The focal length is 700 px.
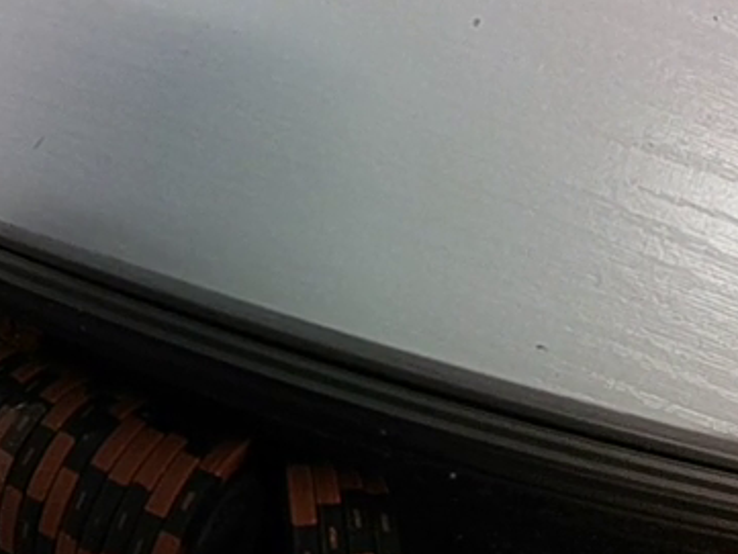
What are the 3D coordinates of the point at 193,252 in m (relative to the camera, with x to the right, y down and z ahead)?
(-0.033, -0.005, 0.129)

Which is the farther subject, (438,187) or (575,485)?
(438,187)

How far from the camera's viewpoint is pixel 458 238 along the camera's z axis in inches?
4.71

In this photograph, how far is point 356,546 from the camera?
0.281ft

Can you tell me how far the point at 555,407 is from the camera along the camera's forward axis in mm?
114

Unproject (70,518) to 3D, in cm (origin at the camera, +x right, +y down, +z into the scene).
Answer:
(-4.0, 3.3, 8.4)

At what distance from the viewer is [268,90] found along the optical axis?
12.2 centimetres

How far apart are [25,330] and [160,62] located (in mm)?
58

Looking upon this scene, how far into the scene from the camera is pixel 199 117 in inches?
4.94

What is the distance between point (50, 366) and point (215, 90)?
5.9cm

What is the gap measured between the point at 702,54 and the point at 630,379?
0.190 feet

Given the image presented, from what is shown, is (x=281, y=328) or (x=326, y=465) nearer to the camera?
(x=326, y=465)

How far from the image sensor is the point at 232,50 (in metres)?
0.122

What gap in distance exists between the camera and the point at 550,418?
10.6 cm

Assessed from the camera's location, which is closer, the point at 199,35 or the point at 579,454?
the point at 579,454

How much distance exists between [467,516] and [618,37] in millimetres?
81

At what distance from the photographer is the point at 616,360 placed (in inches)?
4.62

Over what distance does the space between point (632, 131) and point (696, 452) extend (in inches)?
2.16

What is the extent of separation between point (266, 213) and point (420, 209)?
0.092 ft

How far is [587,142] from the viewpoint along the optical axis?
113 mm

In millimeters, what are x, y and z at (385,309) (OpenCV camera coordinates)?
(3, 6, 124)
